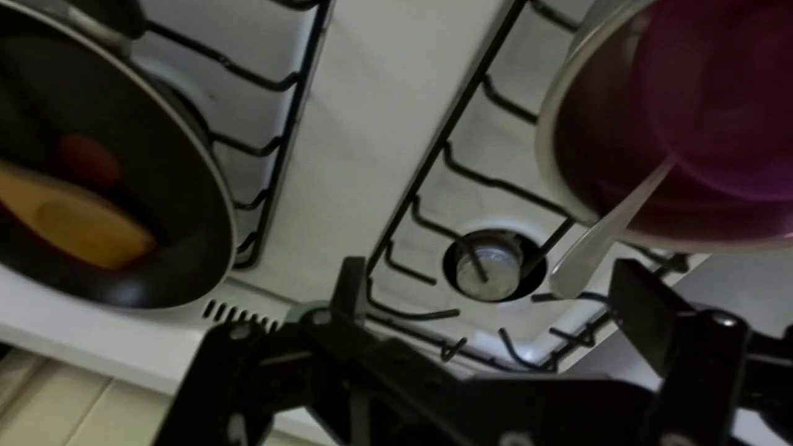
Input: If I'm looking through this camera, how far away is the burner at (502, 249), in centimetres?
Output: 42.3
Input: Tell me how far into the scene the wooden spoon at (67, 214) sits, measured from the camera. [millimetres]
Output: 371
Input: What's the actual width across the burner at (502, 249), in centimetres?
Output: 9.6
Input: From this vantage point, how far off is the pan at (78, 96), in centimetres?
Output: 32.1
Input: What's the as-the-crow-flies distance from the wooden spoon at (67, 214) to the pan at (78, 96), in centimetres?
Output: 10.6
